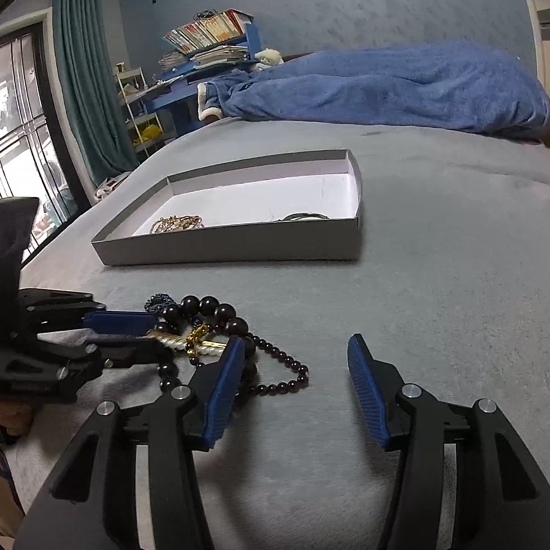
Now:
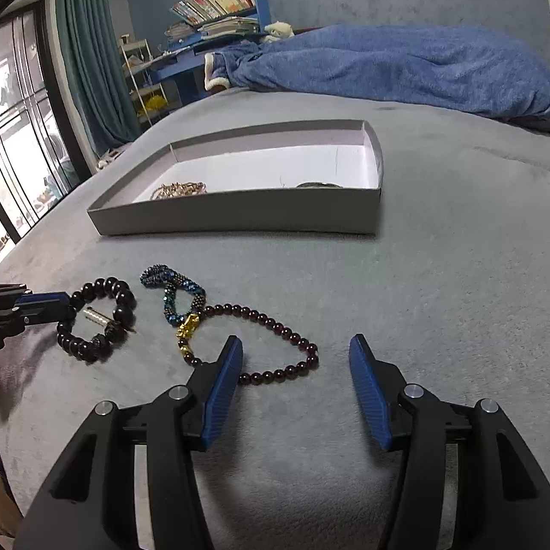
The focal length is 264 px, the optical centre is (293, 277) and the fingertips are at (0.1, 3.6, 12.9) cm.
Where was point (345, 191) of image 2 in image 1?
[327, 222]
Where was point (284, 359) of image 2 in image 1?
[276, 376]
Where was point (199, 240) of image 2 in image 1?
[196, 270]
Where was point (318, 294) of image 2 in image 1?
[305, 317]
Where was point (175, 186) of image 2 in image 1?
[173, 219]
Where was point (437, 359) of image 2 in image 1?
[413, 369]
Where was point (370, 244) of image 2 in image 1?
[352, 269]
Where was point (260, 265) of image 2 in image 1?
[252, 293]
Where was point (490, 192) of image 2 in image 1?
[471, 208]
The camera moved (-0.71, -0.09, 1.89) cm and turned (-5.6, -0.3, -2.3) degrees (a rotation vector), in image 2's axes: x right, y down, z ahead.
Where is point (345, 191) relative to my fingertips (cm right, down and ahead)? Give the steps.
Same point in image 1: (327, 222)
Lens distortion: too large to triangulate
Depth ≈ 15.9 cm
Right of the camera ≈ 3.3 cm
Down from the camera ≈ -5.5 cm
From the fingertips = (right, down, depth) - fingertips = (3.3, -5.5, 15.9) - (0.1, 3.6, 12.9) = (3.2, -9.1, 3.0) cm
Between the fingers? no
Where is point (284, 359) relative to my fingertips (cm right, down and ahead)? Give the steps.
Same point in image 1: (276, 376)
Lens distortion: too large to triangulate
Depth ≈ 12.5 cm
Right of the camera = (x - centre x) × depth / focal length = (284 - 293) × 12.5 / 264 = -0.4 cm
Down from the camera = (y - centre y) × depth / focal length = (359 - 277) × 12.5 / 264 = 3.9 cm
From the fingertips = (right, down, depth) - fingertips = (-0.4, 3.9, 12.5) - (0.1, 3.6, 12.9) = (-0.5, 0.3, -0.4) cm
Between the fingers? yes
